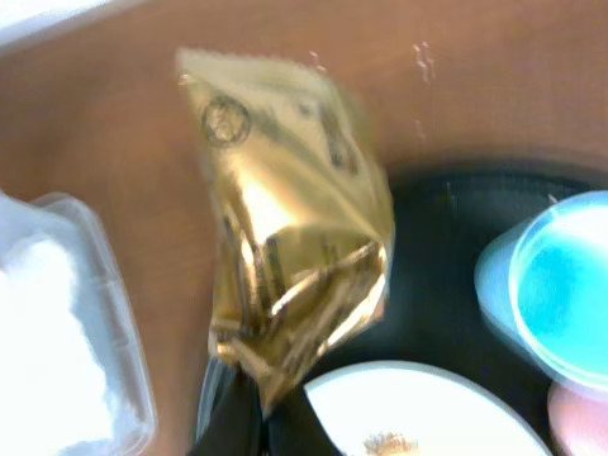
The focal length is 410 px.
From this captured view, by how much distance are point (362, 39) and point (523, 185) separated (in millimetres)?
142

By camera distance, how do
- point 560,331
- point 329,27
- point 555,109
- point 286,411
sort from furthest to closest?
point 329,27, point 555,109, point 560,331, point 286,411

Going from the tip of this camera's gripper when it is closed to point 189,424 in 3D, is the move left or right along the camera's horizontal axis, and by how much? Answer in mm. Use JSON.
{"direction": "left", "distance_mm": 68}

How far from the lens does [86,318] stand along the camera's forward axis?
27.8cm

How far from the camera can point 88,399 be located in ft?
0.867

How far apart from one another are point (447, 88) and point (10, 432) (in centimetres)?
37.2

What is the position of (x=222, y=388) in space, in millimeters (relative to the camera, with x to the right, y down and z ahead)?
(-54, 105, 266)

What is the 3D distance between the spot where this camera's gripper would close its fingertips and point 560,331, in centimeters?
14.7

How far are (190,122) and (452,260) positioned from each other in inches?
7.96

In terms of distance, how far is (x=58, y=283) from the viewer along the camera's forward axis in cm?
28.0

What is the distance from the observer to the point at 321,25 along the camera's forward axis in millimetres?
291

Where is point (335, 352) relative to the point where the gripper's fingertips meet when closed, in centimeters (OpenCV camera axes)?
(2.8, 4.6, 17.0)

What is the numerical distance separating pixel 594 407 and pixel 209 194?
241mm

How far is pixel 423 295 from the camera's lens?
10.35 inches

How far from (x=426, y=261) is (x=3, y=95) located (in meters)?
0.348

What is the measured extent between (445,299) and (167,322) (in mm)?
184

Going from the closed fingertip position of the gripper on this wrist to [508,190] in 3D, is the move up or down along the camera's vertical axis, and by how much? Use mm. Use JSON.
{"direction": "up", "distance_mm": 57}

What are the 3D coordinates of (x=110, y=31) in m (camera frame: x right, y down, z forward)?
(-0.151, -0.154, 0.308)

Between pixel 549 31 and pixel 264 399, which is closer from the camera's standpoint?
pixel 264 399

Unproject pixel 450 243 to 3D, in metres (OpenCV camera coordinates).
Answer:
(0.090, 0.010, 0.264)

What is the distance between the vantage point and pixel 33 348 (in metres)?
0.270

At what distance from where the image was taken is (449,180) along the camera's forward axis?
0.876 ft

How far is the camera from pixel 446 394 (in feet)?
0.804

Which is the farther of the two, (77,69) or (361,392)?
(77,69)

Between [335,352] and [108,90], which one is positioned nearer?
[335,352]

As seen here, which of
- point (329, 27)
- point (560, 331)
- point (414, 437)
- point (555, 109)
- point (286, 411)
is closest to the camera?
point (286, 411)

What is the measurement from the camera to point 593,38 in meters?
0.272
